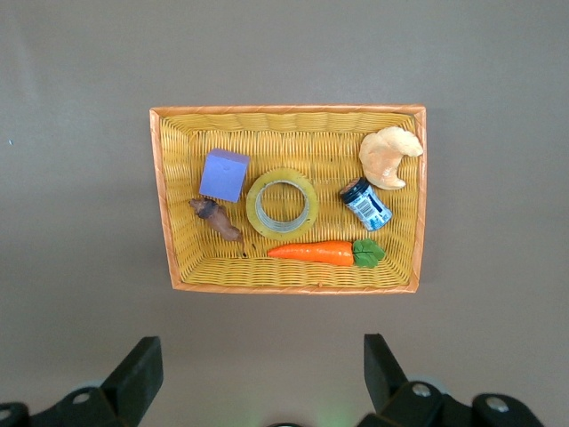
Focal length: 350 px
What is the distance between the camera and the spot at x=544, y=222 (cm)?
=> 56.6 centimetres
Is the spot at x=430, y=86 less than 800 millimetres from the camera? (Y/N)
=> Y
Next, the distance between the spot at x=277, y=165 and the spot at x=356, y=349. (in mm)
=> 362 millimetres
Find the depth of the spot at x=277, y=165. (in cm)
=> 56.0 centimetres
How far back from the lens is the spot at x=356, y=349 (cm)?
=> 62.8 centimetres
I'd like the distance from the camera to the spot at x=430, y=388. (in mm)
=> 103 millimetres
